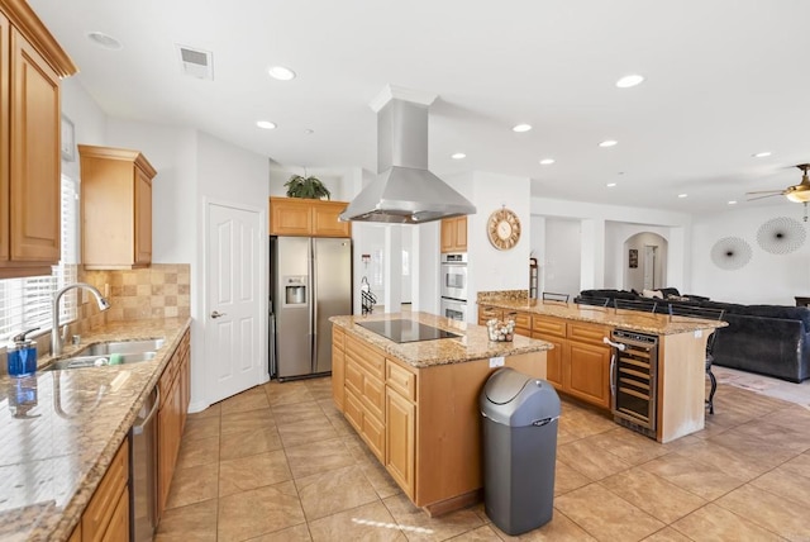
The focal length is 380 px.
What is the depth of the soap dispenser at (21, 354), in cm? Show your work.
Endpoints: (23, 330), (20, 376)
True size: about 21.2 cm
Apparent size = sqrt((23 - 20)^2 + (376 - 330)^2) = 46 px
Depth = focal length * true size / apparent size = 380 * 21.2 / 46 = 175.1 cm
